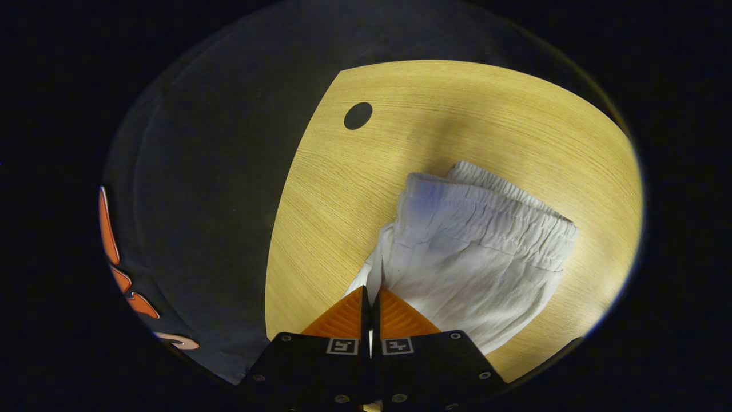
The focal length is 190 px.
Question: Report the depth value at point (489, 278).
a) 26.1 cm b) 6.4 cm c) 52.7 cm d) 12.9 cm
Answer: d)

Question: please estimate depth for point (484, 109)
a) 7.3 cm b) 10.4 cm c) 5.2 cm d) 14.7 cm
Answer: d)

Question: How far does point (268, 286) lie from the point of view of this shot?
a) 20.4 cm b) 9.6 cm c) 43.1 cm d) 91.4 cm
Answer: c)

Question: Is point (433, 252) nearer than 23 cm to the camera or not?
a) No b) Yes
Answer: b)

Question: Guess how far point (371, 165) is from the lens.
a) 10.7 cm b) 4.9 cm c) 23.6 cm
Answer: c)

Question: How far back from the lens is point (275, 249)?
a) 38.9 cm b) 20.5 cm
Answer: a)

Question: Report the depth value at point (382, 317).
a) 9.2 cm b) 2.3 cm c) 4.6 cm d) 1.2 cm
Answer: a)

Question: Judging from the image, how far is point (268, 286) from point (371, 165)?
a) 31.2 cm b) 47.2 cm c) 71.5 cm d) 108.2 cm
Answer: b)

